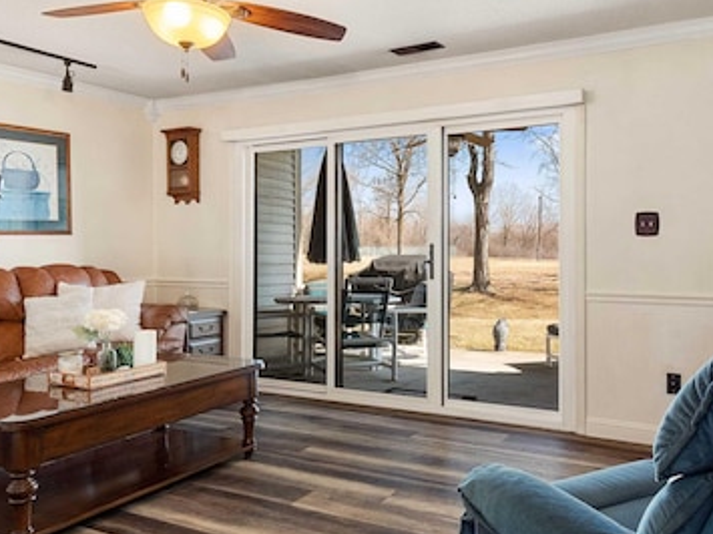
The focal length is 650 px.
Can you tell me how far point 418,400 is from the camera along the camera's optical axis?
459cm

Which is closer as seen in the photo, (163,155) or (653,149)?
(653,149)

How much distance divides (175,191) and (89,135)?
0.78m

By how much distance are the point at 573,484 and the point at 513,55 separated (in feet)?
10.2

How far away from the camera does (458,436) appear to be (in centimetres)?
396

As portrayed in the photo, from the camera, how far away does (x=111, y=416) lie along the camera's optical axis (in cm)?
288

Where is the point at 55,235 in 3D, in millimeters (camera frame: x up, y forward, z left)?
(243, 5223, 2280)

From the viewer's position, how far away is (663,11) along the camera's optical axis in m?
3.37

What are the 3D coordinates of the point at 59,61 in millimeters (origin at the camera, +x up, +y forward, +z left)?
(1446, 4748, 2057)

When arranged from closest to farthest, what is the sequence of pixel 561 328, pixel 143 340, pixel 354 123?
1. pixel 143 340
2. pixel 561 328
3. pixel 354 123

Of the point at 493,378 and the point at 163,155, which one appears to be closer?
the point at 493,378

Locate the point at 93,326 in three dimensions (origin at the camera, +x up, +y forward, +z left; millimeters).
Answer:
(-264, 3052, 1166)

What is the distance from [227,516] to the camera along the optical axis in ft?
9.36

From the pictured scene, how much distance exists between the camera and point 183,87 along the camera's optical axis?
5422mm

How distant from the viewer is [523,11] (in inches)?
136

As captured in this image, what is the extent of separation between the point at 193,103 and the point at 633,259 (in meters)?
3.87

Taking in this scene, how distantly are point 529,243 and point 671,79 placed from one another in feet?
4.32

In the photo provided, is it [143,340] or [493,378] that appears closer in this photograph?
[143,340]

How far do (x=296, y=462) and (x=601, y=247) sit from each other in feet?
7.18

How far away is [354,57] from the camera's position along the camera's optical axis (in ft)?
14.4

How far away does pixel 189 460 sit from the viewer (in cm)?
344

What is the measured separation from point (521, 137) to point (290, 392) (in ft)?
8.72

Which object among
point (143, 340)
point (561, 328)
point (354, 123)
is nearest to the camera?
point (143, 340)
